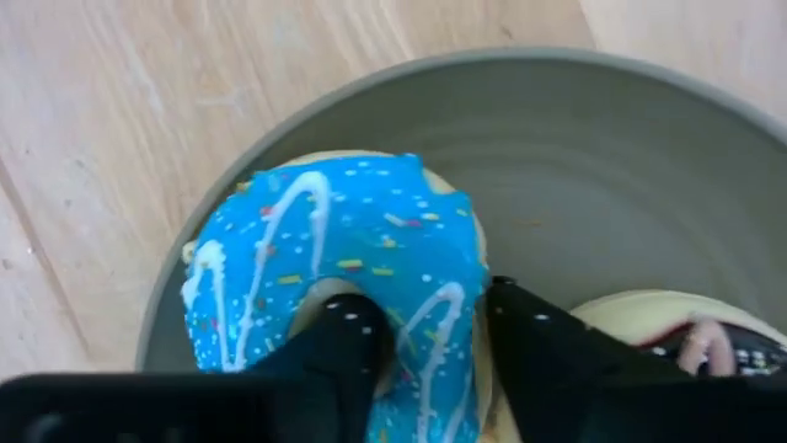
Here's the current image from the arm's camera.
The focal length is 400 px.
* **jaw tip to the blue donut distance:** 36 mm.
